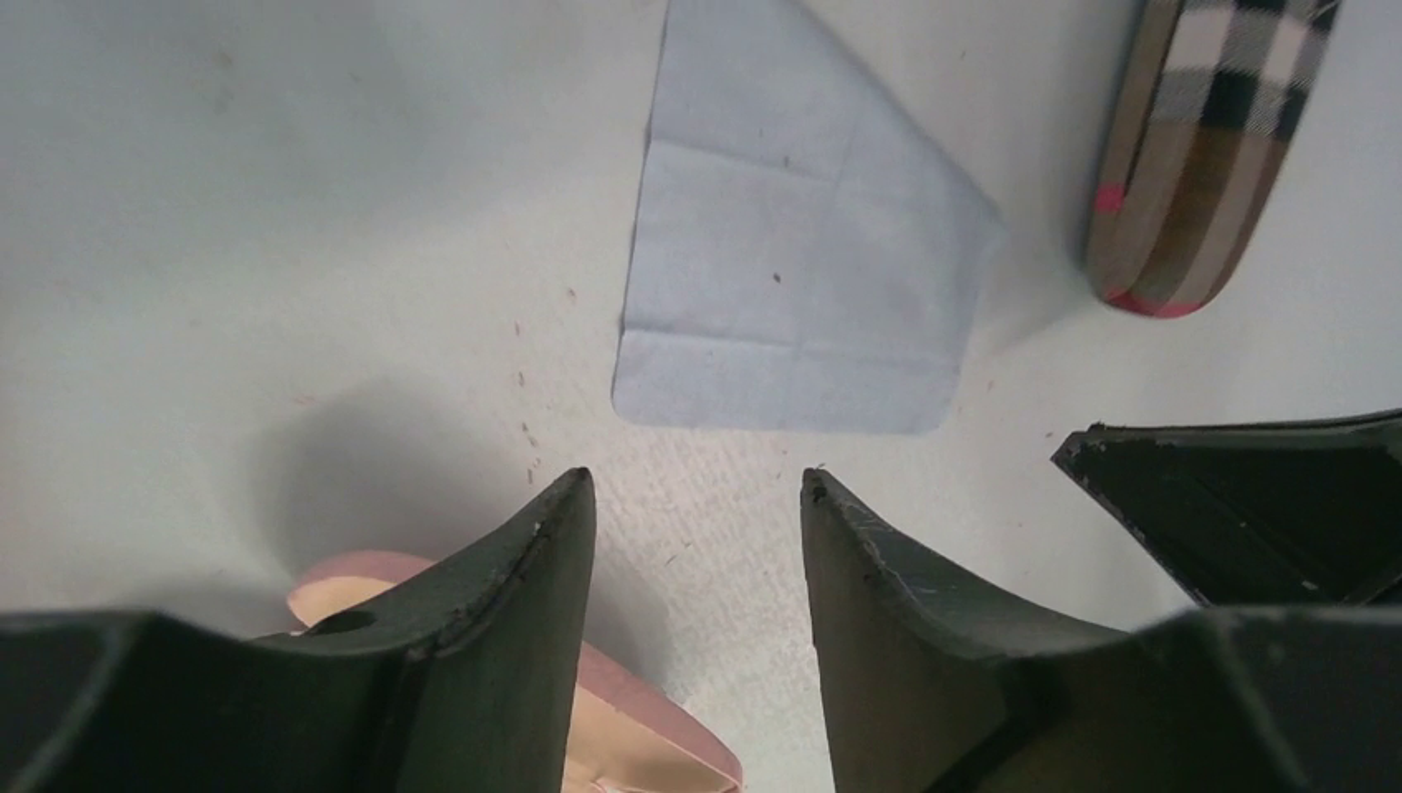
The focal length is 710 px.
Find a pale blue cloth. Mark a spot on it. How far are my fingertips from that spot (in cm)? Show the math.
Where the fingertips would meet: at (697, 484), depth ≈ 14.9 cm
Pale blue cloth: at (796, 250), depth ≈ 22.8 cm
Ahead = object depth − fingertip depth = 22.8 − 14.9 = 7.9 cm
Right of the fingertips ≈ 3.1 cm
Down from the fingertips ≈ -6.6 cm
Distance = √(ahead² + right² + down²) = √(7.9² + 3.1² + (-6.6)²) = 10.8 cm
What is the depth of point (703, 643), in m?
0.27
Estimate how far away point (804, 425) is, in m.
0.25
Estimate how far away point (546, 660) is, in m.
0.10
